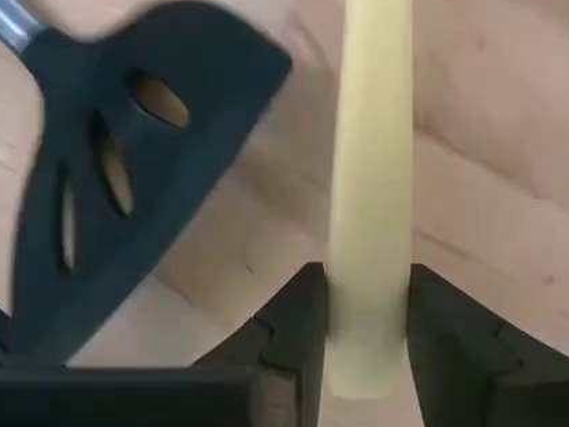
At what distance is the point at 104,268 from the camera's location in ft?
0.421

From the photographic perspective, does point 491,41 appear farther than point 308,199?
No

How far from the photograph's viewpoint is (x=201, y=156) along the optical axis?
117mm

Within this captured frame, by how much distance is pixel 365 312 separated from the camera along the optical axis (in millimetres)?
94

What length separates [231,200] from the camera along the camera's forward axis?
16.3cm

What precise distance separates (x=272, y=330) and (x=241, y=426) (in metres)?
0.034

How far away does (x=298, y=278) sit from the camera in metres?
0.094

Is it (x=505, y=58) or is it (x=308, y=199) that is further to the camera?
(x=308, y=199)

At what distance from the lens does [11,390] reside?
0.122 ft

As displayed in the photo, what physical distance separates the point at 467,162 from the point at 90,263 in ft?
0.376

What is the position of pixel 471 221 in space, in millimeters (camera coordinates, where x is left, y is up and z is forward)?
(-57, -2, 131)

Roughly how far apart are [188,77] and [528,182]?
0.104 m

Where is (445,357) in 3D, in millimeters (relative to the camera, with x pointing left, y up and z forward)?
(-28, -25, 75)

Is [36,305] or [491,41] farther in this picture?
[36,305]

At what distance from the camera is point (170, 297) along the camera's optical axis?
0.575 feet

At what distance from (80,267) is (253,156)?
0.211ft

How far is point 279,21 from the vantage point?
0.498 ft

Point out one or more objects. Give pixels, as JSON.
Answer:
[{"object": "yellow-handled knife", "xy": [372, 163]}]
